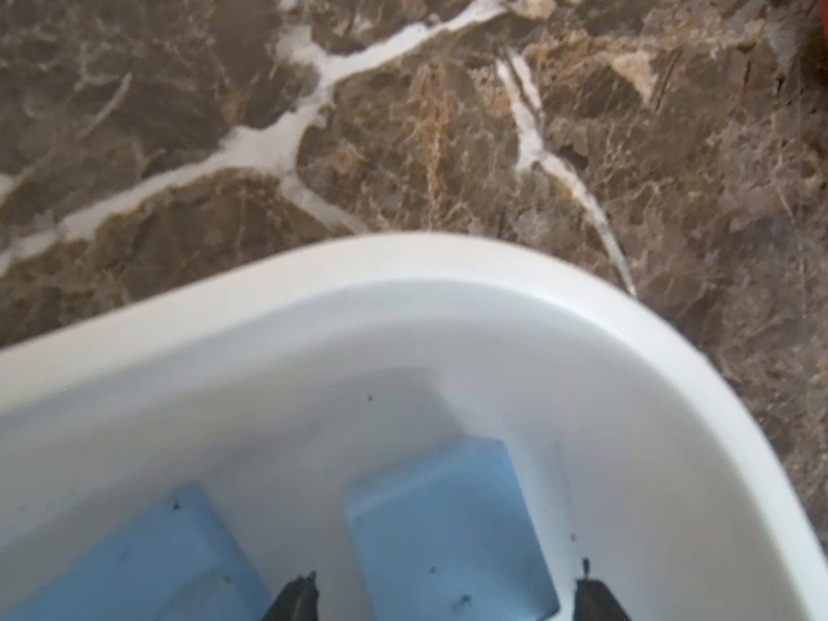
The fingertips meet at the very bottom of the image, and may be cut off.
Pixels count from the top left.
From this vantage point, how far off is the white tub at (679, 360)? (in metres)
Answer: 0.067 meters
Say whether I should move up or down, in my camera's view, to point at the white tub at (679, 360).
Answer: up
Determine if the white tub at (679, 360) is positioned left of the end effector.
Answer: no
